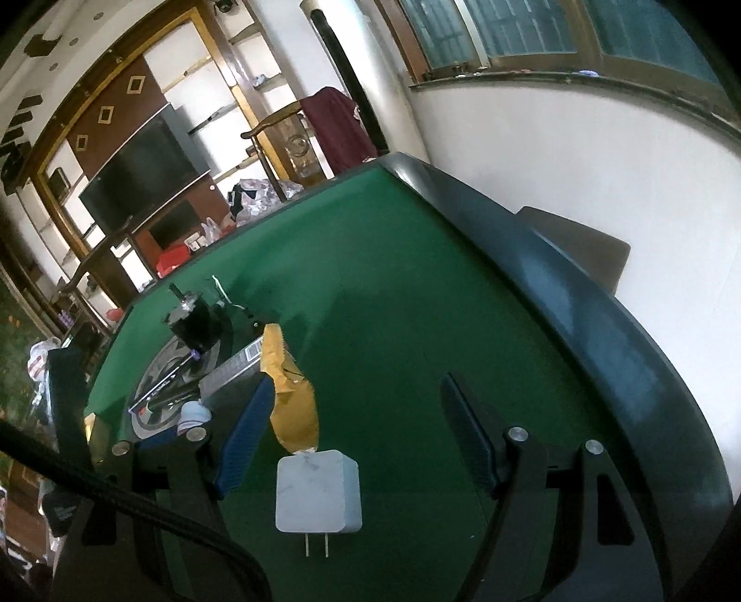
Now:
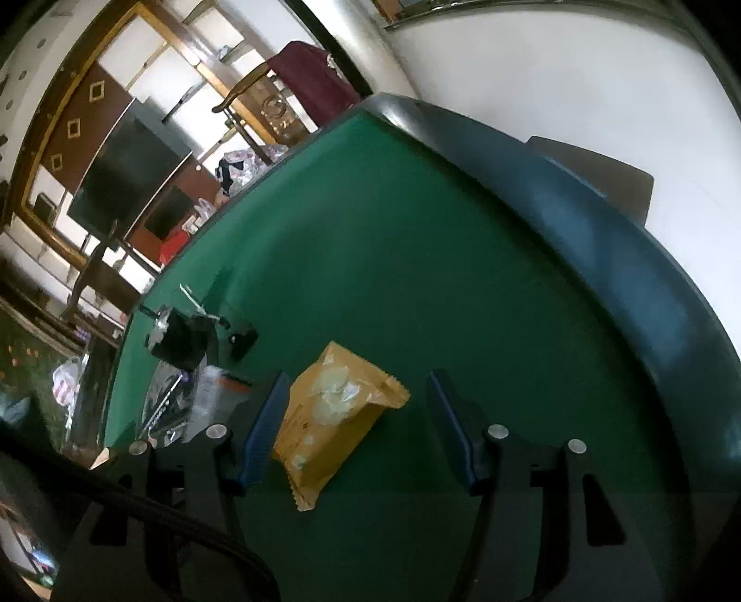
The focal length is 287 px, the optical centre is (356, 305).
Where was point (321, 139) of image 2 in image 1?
[337, 185]
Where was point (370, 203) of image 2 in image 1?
[379, 241]
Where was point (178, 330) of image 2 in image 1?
[201, 313]
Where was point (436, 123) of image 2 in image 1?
[441, 187]
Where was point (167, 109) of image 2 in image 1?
[195, 122]
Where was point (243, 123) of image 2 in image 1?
[264, 153]
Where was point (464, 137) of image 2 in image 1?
[459, 200]
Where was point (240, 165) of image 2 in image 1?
[252, 193]
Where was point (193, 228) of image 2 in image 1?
[195, 245]
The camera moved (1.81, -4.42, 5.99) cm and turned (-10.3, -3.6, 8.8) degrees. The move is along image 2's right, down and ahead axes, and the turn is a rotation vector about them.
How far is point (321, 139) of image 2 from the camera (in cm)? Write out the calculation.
Same point in image 1: (337, 185)
Lens distortion: too large to triangulate
Estimated depth ≈ 44.2 cm
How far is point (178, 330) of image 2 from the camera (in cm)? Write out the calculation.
Same point in image 1: (201, 313)
Lens distortion: too large to triangulate
Estimated depth ≈ 25.1 cm
